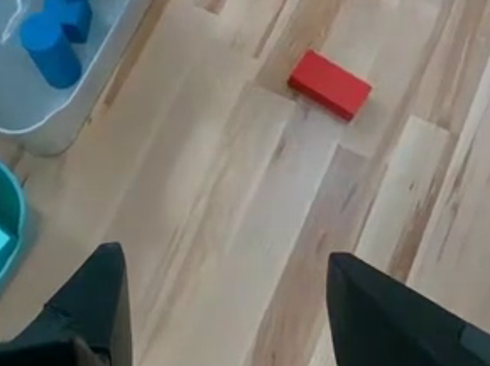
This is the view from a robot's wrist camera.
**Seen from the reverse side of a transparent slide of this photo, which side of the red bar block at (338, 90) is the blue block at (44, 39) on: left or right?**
right

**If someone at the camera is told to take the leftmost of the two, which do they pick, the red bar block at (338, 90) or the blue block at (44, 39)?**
the blue block

